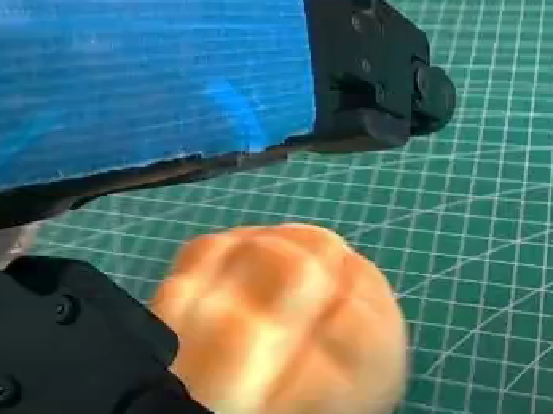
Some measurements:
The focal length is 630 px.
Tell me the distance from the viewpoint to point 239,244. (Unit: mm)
183 millimeters
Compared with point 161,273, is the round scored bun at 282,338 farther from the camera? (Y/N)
N
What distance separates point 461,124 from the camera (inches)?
10.2 inches
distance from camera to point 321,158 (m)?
0.264 meters
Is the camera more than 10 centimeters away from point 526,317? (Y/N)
Y
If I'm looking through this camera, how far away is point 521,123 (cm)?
25.3 centimeters
